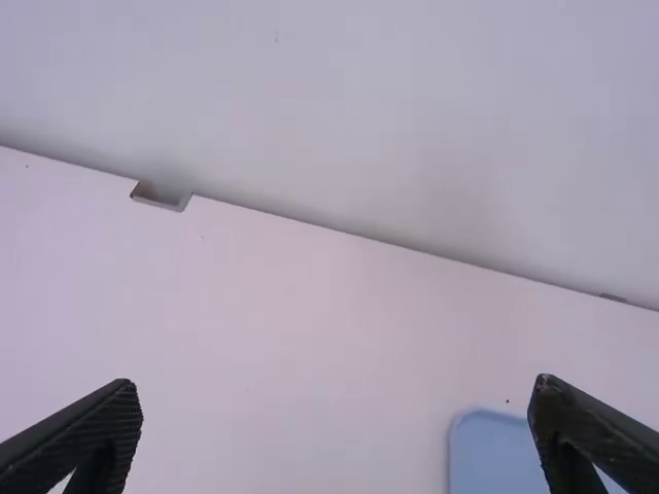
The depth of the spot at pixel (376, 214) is 18.9 inches.
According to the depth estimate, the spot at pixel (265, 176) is 18.3 inches from the camera.
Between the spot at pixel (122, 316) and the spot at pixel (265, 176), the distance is 8.3 inches.
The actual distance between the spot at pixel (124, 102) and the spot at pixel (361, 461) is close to 16.6 inches.
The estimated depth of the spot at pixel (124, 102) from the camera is 16.6 inches.
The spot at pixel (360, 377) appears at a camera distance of 14.9 inches.
